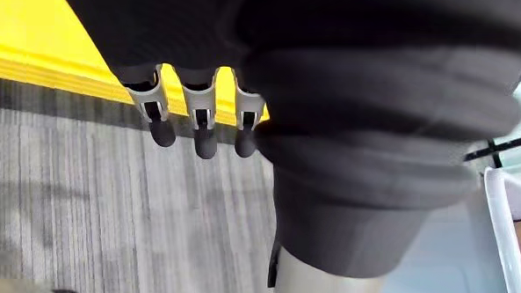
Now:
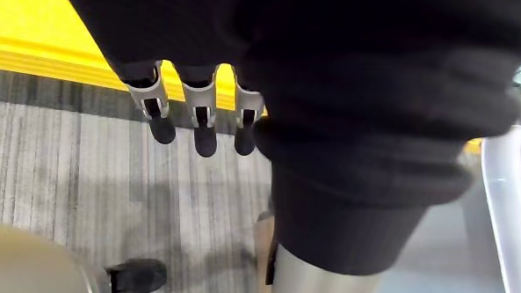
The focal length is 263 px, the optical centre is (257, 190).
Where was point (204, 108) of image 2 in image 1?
on the gripper
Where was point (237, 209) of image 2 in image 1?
[259, 215]
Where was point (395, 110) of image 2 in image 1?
on the gripper
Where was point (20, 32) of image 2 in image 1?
hidden
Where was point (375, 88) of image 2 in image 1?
on the gripper
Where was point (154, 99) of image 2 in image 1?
on the gripper
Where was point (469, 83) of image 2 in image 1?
on the gripper
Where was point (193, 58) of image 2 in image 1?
on the gripper
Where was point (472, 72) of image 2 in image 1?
on the gripper
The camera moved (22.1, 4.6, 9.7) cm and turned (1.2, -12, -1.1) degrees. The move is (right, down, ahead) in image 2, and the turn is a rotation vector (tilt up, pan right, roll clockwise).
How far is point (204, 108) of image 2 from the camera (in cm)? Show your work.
Same point in image 1: it moves with the camera, so can't triangulate
Depth by eye ≈ 17.1 cm
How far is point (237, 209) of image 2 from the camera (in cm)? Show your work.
Same point in image 1: (259, 215)
Lens distortion: small
Without the rotation = (259, 215) rotated by (-1.2, 12, 1.1) degrees = (315, 222)
Shift in x = 315 - 237 = 78 px
Pixels from centre = 315 - 257 = 58 px
Depth = (focal length × move right - pixels from centre × move ahead) / shift = (263 × 22.1 - 58 × 9.7) / 78 = (5812.3 - 562.6) / 78 = 5249.7 / 78 = 67.3 cm
